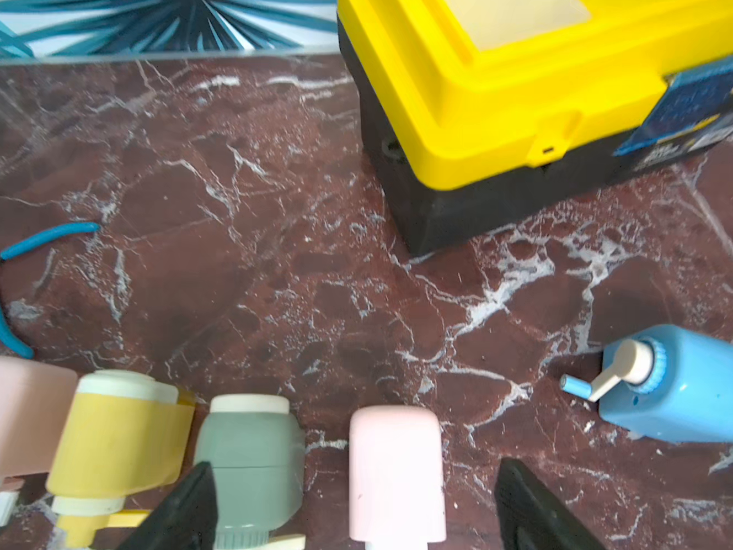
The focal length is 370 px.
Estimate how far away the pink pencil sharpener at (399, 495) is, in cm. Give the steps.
Real size ≈ 5.2 cm
Edges: (349, 497), (443, 495)
Size in the image = √((443 - 349)² + (497 - 495)²) = 94 px
Distance from the camera = focal length × real size / size in the image = 370 × 5.2 / 94 = 20.5 cm
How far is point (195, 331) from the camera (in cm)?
31.8
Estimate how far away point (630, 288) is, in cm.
32.9
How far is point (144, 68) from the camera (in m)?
0.440
